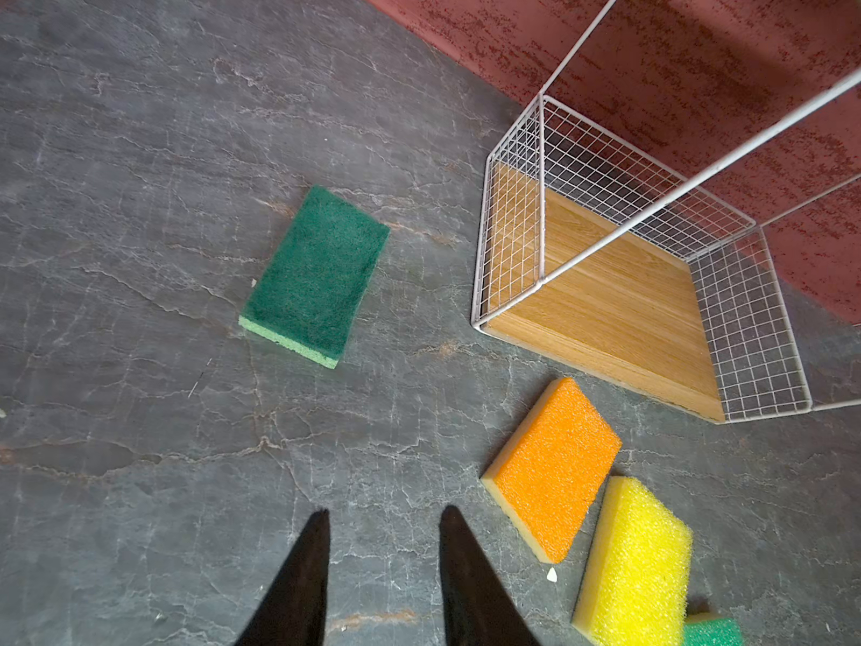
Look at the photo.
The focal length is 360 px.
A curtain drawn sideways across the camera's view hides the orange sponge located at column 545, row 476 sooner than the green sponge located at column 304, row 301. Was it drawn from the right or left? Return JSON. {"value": "right"}
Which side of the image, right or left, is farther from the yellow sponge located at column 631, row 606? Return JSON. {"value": "left"}
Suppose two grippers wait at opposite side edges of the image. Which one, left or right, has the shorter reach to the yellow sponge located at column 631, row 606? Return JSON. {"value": "right"}
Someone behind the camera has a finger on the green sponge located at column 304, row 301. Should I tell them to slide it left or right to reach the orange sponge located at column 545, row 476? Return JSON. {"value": "right"}
